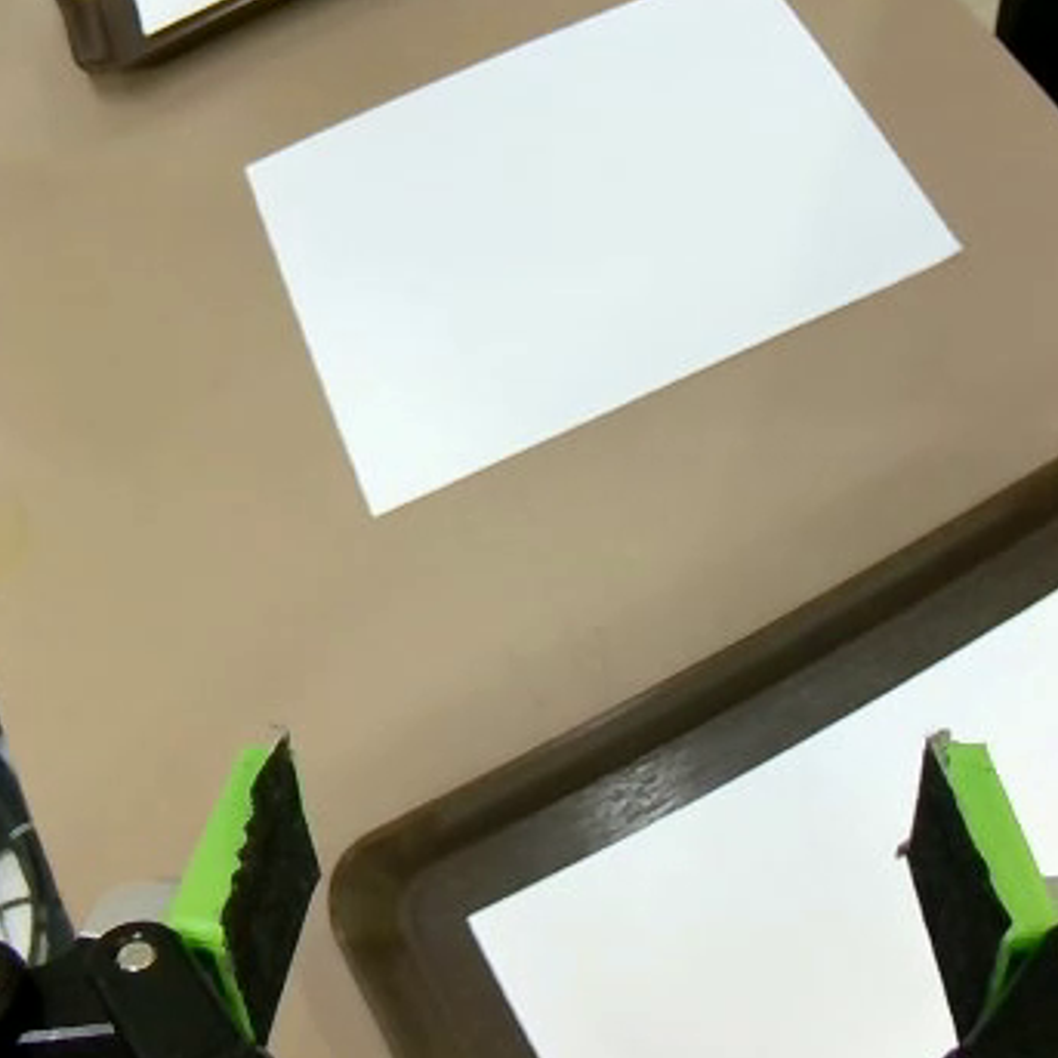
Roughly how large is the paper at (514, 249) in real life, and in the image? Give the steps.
True size ≈ 29.5 cm
Endpoints: (309, 341), (856, 98)
Size in the image = √((856 − 309)² + (341 − 98)²) = 599 px
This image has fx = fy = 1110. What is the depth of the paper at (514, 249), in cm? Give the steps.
Distance from the camera = focal length × true size / size in the image = 1110 × 29.5 / 599 = 54.7 cm
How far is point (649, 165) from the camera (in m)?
0.53
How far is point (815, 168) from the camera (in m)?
0.52
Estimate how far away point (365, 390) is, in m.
0.50
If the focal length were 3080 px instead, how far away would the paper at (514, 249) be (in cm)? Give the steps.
Distance from the camera = focal length × true size / size in the image = 3080 × 29.5 / 599 = 151.7 cm
